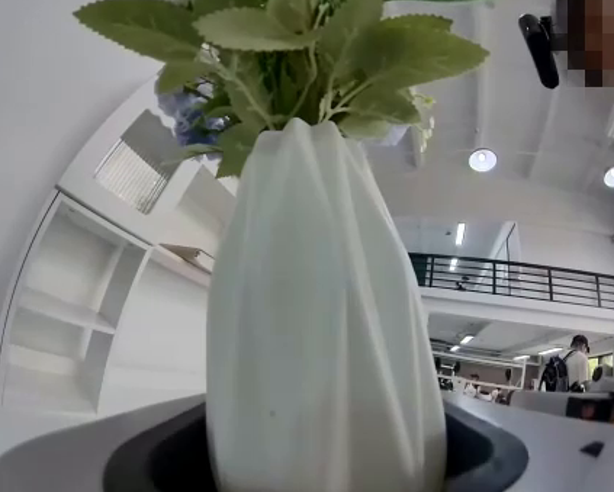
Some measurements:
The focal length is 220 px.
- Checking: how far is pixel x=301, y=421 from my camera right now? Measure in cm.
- 5.6 cm
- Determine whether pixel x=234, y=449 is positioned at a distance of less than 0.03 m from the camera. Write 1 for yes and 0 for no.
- 0
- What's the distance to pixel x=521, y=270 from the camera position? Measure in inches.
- 155.2 in
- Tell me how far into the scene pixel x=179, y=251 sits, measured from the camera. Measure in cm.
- 65.7 cm
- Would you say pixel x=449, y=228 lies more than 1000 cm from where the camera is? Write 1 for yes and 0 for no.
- 0
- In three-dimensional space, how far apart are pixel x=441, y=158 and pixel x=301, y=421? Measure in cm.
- 615.4 cm
